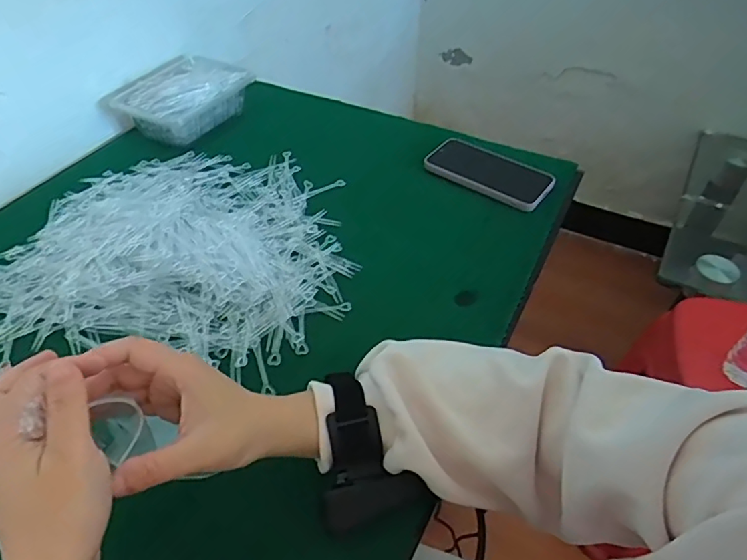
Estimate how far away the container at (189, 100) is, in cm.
77.9
